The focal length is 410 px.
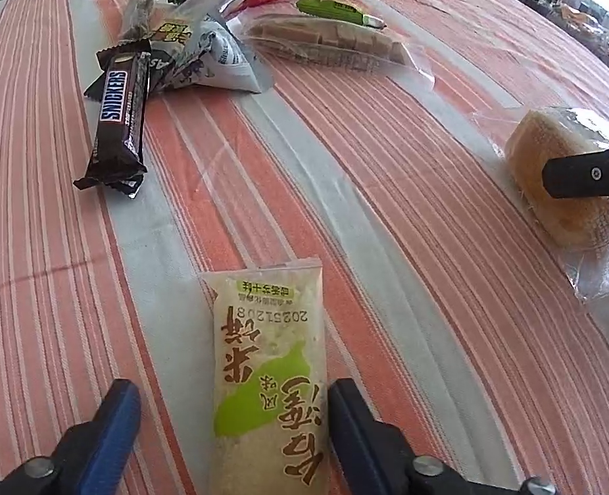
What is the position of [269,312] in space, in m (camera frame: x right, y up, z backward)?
(-0.010, -0.019, -0.119)

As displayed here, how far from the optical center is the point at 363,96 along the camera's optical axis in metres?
0.231

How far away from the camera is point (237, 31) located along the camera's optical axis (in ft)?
0.791

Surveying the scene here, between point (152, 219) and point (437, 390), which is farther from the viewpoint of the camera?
point (152, 219)

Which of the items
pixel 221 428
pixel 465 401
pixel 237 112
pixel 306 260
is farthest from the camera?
pixel 237 112

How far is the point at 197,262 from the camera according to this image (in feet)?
0.476

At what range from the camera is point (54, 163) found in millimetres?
168

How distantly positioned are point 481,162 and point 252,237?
0.461 ft

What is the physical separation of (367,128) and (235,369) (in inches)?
6.01

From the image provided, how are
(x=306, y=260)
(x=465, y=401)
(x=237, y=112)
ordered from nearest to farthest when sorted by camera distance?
(x=465, y=401), (x=306, y=260), (x=237, y=112)

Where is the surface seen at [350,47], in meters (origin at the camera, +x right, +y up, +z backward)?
(0.034, 0.127, -0.236)

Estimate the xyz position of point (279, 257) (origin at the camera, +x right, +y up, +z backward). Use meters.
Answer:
(-0.009, -0.004, -0.152)

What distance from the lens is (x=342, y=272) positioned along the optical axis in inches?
5.99

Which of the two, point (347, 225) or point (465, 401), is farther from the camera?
point (347, 225)

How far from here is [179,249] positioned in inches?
5.81

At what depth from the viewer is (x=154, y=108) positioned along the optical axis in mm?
200

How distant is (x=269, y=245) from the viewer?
0.155 meters

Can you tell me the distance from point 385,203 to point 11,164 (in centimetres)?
18.6

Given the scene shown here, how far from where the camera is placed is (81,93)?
20.6 centimetres

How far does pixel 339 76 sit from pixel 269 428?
0.215m

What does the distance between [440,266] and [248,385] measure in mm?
97

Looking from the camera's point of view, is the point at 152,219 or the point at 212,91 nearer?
the point at 152,219

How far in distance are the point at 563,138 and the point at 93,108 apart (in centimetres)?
24.5
